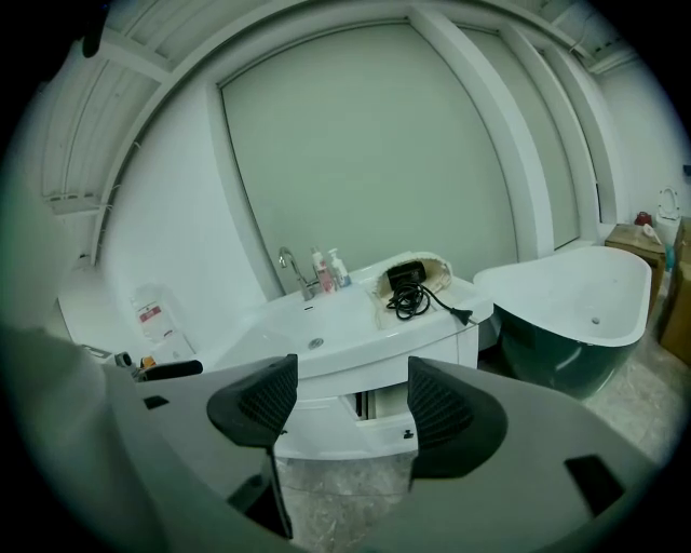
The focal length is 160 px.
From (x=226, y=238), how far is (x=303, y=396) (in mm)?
829

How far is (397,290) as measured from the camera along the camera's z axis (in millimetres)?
393

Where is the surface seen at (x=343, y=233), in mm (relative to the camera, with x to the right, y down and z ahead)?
(-14, -223, 852)

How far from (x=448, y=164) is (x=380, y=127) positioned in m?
0.42

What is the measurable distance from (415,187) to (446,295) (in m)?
0.67

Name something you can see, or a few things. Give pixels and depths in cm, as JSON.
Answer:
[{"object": "bag", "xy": [433, 267], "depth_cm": 43.1}]

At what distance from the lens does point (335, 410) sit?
0.36 m

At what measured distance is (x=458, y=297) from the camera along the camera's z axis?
12.03 inches

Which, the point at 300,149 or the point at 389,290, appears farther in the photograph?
the point at 300,149

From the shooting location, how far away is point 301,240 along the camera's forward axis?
880mm

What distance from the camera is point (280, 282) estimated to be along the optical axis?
95.4cm

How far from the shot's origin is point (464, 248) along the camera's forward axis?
2.646 feet

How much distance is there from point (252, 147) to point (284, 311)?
100.4 cm

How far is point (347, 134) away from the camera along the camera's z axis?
2.359 ft

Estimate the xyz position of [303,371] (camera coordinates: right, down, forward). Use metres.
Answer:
(-0.088, 0.198, 0.304)

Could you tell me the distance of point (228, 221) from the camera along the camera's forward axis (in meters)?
0.72

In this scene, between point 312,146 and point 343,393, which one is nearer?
point 343,393

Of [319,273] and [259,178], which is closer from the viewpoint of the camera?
[319,273]
